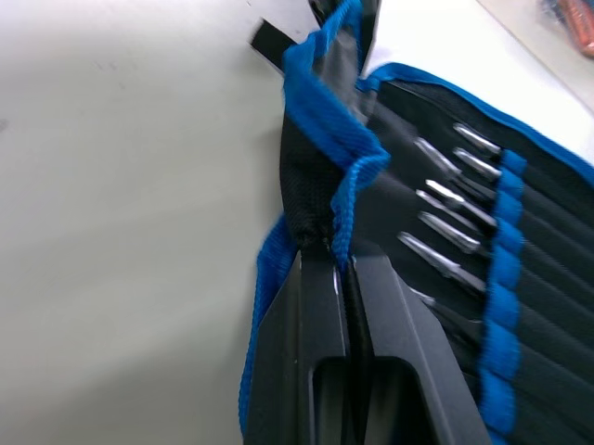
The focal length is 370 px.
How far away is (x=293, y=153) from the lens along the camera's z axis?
111 millimetres

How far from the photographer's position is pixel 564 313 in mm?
141

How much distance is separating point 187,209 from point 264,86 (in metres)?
0.074

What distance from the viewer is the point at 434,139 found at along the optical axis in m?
0.179

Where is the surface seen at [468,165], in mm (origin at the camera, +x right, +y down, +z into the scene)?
(84, -26, 176)

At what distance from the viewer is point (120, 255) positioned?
10.9cm

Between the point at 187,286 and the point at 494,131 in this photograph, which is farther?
the point at 494,131

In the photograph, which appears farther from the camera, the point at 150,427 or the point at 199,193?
the point at 199,193

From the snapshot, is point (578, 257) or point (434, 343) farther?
point (578, 257)

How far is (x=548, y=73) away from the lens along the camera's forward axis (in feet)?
0.899

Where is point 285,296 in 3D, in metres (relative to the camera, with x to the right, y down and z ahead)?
(-0.002, 0.015, 0.069)

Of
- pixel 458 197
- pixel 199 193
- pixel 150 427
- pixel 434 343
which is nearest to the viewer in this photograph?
pixel 434 343

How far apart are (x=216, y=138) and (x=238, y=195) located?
0.091 feet

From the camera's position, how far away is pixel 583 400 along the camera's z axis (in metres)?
0.123

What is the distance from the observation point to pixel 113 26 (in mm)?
154

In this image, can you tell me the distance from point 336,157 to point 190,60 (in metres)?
0.095

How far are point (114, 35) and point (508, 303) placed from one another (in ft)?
0.632

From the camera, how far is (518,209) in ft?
0.551

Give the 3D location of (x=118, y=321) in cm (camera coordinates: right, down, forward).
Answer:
(-4.9, 2.9, 10.0)

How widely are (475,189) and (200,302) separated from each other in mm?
132

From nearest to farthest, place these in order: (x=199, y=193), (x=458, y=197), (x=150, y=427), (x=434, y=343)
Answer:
(x=434, y=343) < (x=150, y=427) < (x=199, y=193) < (x=458, y=197)

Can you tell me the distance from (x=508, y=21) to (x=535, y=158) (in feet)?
0.573

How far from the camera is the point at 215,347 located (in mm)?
103
